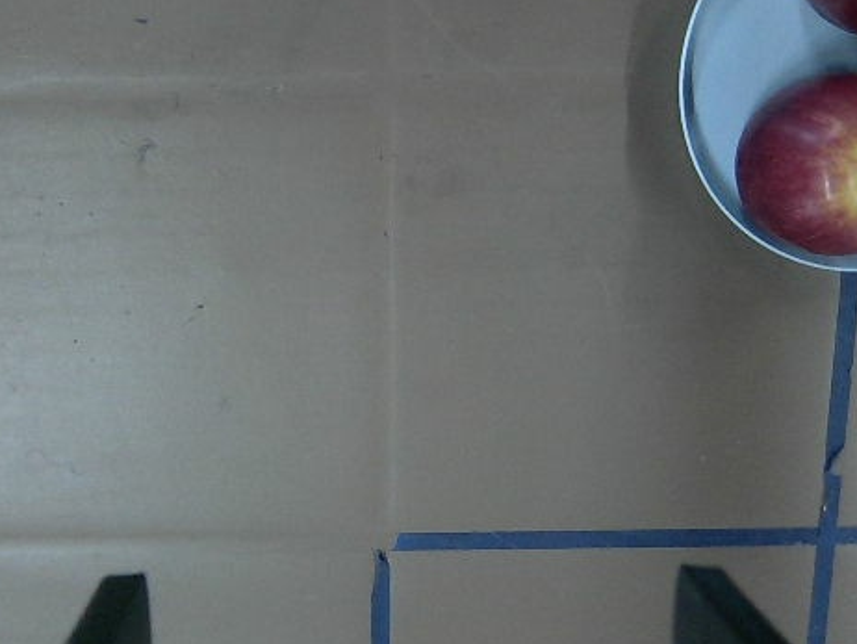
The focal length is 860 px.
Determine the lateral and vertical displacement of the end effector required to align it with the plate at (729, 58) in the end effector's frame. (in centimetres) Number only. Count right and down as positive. (17.0, -13.8)
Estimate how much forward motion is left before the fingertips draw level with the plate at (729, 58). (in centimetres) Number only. 26.7
